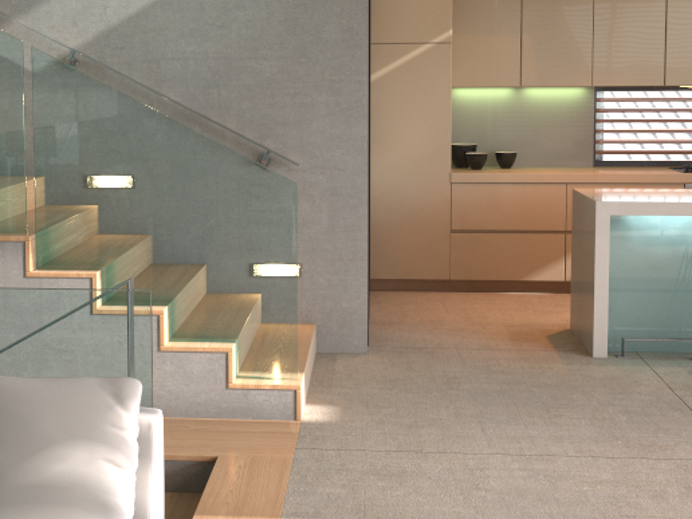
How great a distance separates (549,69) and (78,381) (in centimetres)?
669

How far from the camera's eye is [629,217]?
7.03 meters

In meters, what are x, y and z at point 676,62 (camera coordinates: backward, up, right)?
(-8.96, 1.47, 2.44)

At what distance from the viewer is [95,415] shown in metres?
2.85

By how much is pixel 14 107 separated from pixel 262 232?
52.4 inches

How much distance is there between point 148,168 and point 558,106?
4.71 meters

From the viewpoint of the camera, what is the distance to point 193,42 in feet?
22.2

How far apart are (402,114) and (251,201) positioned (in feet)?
11.4

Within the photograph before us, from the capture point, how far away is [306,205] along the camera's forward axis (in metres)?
6.90

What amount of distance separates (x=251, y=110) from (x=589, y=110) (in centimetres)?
357

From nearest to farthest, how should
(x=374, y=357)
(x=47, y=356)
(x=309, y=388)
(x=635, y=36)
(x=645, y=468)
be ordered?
(x=47, y=356) < (x=645, y=468) < (x=309, y=388) < (x=374, y=357) < (x=635, y=36)

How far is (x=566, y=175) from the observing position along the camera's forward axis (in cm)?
886

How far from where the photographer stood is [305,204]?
22.6 ft

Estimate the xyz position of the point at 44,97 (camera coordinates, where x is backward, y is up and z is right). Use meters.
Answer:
(-5.52, 0.77, -1.43)

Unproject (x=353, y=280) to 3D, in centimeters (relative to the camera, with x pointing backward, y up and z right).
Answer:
(-696, -12, 4)

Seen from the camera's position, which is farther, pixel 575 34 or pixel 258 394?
pixel 575 34

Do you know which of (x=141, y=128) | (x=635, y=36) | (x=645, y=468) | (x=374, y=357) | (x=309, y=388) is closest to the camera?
(x=645, y=468)

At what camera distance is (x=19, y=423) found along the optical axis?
2843 mm

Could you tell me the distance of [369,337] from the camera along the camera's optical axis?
7452 mm

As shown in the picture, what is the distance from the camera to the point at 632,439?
17.9 ft

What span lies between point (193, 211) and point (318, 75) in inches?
61.6

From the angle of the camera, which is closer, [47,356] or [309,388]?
[47,356]

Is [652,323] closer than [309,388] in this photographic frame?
No
